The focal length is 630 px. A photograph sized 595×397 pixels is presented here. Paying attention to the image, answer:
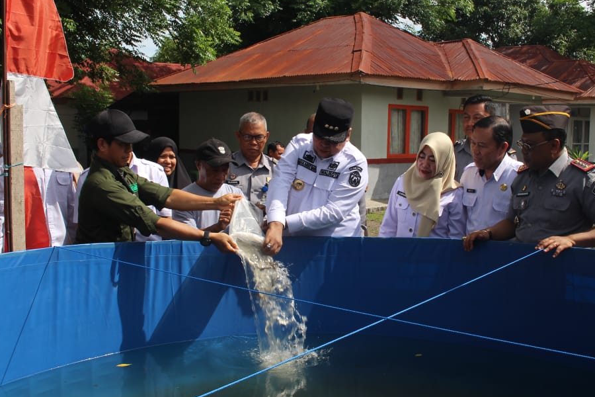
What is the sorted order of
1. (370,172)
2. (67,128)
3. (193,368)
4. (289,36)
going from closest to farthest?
(193,368), (370,172), (289,36), (67,128)

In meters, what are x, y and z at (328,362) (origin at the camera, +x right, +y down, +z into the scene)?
(0.23, 1.21, 4.66)

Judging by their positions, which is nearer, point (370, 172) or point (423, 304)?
point (423, 304)

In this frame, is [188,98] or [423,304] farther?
[188,98]

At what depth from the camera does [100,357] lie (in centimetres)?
469

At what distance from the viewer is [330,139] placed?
468cm

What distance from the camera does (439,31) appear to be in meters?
26.3

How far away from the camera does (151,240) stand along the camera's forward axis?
538 cm

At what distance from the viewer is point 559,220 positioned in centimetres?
419

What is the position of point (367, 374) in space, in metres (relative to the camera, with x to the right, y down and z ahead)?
(0.49, 1.23, 4.42)

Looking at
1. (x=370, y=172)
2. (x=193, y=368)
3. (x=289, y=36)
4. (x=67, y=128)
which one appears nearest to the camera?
(x=193, y=368)

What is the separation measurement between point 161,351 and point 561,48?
28.0 metres

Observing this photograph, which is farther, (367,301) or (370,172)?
(370,172)

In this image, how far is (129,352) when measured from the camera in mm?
4779

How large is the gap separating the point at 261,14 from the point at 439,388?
1872 centimetres

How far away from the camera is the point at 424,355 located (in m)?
4.75

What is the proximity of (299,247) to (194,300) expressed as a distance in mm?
916

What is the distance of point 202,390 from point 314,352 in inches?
38.6

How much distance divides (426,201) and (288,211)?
111cm

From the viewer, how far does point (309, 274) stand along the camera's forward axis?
16.8 feet

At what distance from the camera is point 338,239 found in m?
5.11

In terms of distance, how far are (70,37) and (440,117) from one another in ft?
31.2

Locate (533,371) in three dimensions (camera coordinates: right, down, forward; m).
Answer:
(1.67, 1.22, 4.38)
